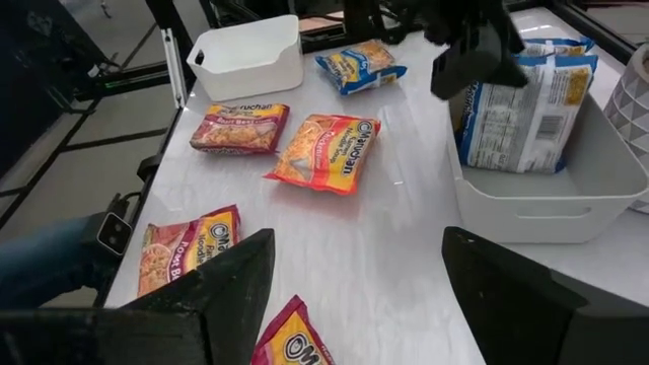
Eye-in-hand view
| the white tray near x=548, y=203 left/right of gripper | right |
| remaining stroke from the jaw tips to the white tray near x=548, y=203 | 144 mm |
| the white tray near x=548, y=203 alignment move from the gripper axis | 167 mm to the right / 50 mm down |
